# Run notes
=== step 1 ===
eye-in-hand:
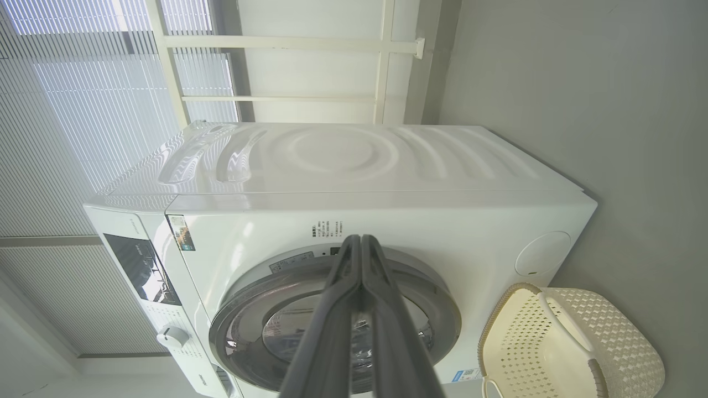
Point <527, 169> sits 0.55 m from the camera.
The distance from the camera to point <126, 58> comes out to 1.12 m.
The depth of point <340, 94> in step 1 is 1.27 m.
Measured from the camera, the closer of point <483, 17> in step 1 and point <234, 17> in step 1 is point <483, 17> in step 1.
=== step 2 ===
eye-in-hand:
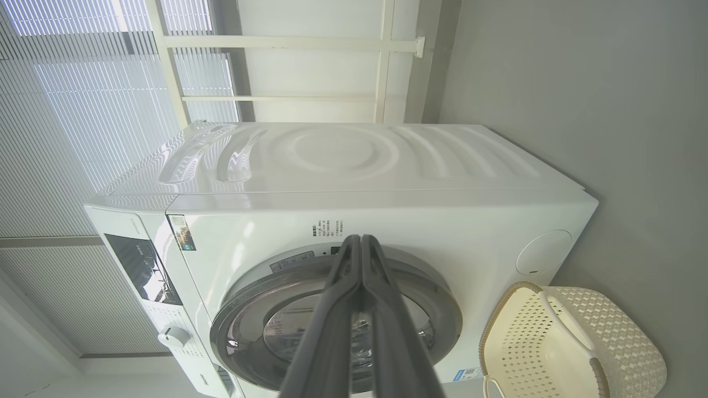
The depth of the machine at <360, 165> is 0.53 m.
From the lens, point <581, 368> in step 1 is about 0.50 m away.
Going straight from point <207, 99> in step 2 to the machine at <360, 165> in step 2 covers 1.06 m.
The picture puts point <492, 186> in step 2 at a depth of 0.47 m.
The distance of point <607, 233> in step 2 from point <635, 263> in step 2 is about 0.06 m.
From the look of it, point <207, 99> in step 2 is 1.23 m from the camera.
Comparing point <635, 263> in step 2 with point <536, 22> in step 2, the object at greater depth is point <536, 22> in step 2.
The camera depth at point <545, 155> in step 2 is 0.59 m.
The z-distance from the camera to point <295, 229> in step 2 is 0.42 m.
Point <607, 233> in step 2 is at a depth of 0.45 m.
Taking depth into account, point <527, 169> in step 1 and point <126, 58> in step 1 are 1.54 m apart.
